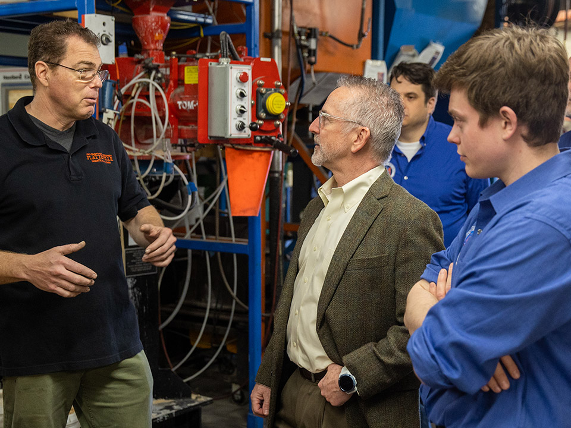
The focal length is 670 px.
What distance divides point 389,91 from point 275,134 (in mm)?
1167

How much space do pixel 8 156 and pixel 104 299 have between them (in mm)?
532

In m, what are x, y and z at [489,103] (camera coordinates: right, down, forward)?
(0.37, -0.20, 1.19)

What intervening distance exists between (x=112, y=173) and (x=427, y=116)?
1.65 m

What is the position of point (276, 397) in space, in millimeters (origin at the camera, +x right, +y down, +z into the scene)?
(-28, 553, 2007)

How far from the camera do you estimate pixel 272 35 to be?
11.5 feet

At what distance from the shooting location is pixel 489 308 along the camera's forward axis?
110 centimetres

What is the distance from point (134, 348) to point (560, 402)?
1.48 metres

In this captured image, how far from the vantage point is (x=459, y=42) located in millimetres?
4884

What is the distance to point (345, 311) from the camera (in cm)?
184

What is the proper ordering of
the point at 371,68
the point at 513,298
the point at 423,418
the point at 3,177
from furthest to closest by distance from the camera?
the point at 371,68
the point at 423,418
the point at 3,177
the point at 513,298

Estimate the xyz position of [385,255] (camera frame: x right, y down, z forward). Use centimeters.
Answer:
(28, 12, 184)

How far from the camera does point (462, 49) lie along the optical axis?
1.25 metres

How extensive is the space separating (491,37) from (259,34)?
2.35m

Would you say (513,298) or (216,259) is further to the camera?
(216,259)

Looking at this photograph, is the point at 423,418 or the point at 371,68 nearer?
the point at 423,418

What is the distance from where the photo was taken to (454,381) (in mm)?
1131

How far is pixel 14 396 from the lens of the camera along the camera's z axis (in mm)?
2101

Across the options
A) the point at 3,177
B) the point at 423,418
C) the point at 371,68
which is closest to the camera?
the point at 3,177

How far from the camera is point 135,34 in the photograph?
3783 mm

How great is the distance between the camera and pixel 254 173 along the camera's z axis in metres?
3.24

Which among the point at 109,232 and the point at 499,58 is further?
the point at 109,232

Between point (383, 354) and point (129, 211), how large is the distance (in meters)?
1.11
